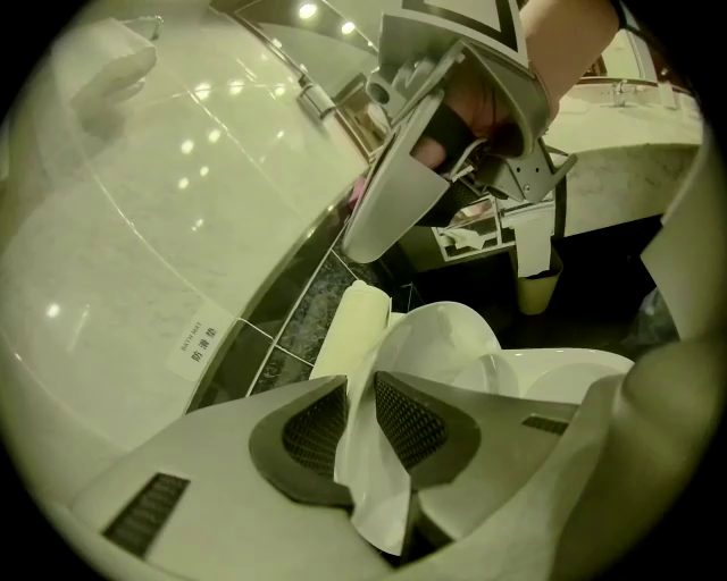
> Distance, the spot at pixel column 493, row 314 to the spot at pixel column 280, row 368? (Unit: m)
About 0.996 m apart.
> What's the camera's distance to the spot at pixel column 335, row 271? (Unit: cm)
The depth is 37.4 cm.
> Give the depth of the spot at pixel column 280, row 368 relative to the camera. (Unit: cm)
23.9 cm or so.
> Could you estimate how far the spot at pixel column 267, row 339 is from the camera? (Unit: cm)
The depth is 23.4 cm.
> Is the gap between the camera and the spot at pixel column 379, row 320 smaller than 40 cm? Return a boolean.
True
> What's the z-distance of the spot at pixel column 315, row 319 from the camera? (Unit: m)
It's 0.310 m away.
